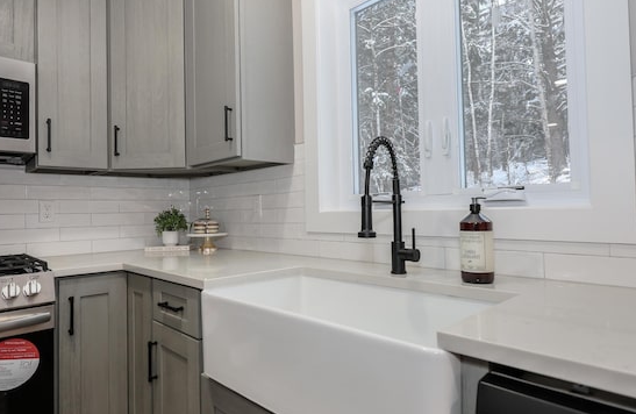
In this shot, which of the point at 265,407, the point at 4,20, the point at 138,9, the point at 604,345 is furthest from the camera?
the point at 138,9

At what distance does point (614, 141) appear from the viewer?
1.14 metres

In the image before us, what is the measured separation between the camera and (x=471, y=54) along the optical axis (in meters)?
1.55

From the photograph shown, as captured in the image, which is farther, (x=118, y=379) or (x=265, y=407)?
(x=118, y=379)

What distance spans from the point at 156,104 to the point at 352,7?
1160 millimetres

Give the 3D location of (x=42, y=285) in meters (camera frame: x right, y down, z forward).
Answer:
(-1.12, 0.32, 1.61)

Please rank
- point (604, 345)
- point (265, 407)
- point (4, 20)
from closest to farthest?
point (604, 345) < point (265, 407) < point (4, 20)

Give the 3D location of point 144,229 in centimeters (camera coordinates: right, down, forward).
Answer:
(-112, 15, 259)

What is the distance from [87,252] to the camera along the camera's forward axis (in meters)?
2.34

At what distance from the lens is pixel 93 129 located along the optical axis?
2.10 m

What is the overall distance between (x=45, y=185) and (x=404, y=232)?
1.97 m

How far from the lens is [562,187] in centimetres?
131

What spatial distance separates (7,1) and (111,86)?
1.84 feet

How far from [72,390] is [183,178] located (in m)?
1.43

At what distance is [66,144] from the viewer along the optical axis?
6.58 ft

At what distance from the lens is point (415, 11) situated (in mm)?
1710

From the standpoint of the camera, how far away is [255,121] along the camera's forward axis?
1.92 meters

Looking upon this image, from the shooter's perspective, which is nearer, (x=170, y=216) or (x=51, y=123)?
(x=51, y=123)

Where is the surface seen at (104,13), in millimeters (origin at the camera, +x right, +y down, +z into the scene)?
(-1168, -1056, 2138)

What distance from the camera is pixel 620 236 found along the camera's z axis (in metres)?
1.13

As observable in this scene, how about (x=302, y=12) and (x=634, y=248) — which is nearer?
(x=634, y=248)

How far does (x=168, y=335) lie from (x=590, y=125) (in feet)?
5.29

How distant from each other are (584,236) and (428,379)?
0.75 m
